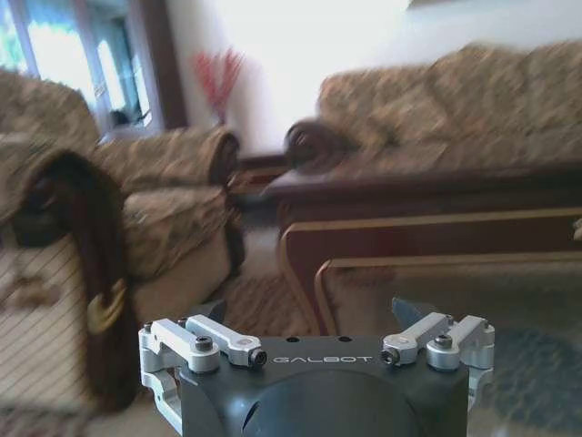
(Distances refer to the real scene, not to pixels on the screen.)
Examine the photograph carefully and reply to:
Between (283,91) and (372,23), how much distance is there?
0.809 meters

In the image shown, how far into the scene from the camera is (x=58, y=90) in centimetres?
152.3

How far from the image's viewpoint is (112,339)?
2.808ft

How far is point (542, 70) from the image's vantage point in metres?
2.170

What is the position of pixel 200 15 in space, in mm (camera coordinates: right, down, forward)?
(-736, -1651, 2814)

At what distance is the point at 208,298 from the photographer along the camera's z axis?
143.2cm

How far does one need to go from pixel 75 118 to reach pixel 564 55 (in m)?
2.694

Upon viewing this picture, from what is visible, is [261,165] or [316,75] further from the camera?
[316,75]

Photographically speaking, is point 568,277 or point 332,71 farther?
point 332,71

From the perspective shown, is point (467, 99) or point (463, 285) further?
point (467, 99)

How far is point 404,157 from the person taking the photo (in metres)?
1.119

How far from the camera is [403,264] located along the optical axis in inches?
31.78

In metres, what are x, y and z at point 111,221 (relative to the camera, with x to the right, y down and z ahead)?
(-0.445, -0.004, 0.872)

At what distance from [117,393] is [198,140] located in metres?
1.006

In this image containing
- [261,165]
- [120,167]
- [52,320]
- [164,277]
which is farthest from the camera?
[261,165]

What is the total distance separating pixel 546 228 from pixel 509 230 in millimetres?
69

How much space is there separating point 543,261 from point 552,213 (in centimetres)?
10.6

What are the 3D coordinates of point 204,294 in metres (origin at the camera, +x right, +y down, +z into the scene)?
(-0.339, 0.270, 1.361)

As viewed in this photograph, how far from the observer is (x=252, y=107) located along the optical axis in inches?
115.02

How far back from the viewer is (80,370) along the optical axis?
801 millimetres

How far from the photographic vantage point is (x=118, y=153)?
1604mm

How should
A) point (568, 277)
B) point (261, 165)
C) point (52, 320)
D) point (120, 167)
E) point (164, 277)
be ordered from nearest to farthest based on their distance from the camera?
point (52, 320), point (164, 277), point (568, 277), point (120, 167), point (261, 165)

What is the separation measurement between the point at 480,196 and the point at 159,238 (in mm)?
810
